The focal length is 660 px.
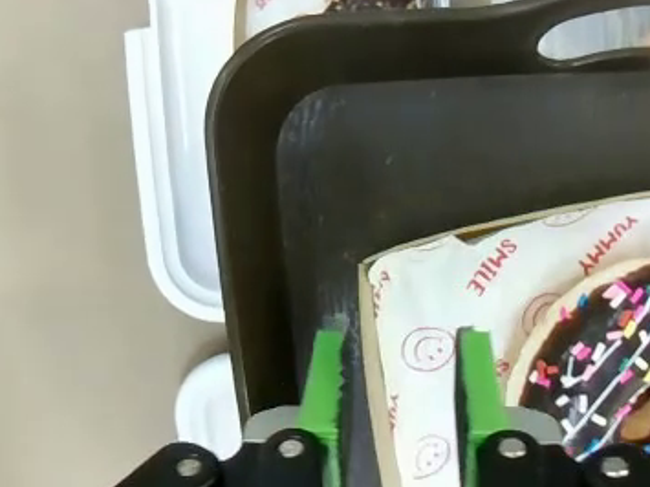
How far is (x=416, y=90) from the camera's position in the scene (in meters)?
0.198

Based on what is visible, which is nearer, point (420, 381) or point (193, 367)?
point (420, 381)

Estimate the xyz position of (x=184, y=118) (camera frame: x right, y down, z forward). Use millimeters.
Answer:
(-86, -75, 391)

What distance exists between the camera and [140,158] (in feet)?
1.252

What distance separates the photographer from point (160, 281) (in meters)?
0.400

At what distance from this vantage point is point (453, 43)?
0.182 m

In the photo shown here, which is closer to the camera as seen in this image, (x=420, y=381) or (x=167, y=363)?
(x=420, y=381)

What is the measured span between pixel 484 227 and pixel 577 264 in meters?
0.033

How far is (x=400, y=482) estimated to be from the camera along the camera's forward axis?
0.675 feet

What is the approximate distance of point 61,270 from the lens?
42.2cm

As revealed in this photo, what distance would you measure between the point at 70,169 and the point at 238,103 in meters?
0.270

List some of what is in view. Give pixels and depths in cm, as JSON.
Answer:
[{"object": "tray", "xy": [520, 107], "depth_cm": 20.1}]

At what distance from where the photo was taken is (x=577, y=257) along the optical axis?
0.626 ft

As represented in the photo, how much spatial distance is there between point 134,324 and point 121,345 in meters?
0.018

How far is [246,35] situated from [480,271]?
0.248 meters

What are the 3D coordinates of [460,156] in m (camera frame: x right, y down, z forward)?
(0.042, -0.027, 0.204)

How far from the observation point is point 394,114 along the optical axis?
0.199 meters

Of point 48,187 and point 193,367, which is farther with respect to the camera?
point 193,367
